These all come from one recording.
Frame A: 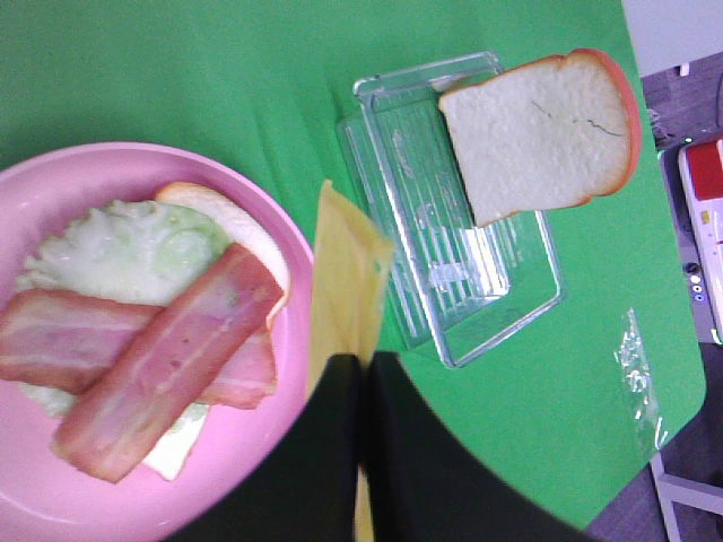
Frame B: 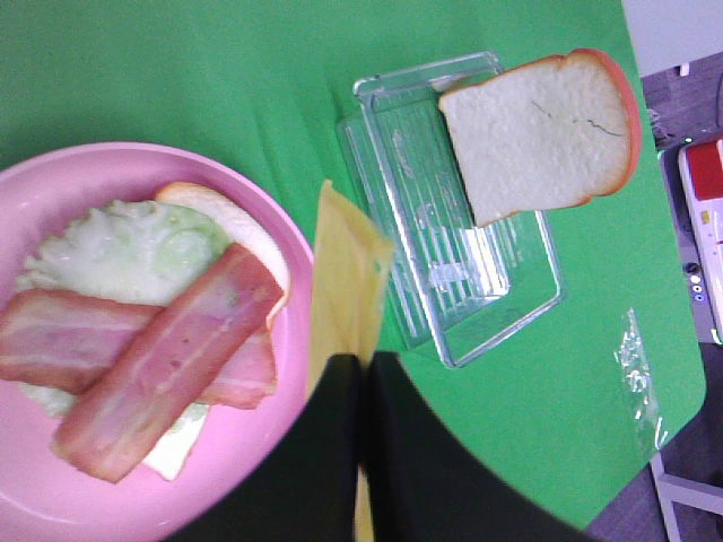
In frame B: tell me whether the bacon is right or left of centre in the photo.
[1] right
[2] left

[2]

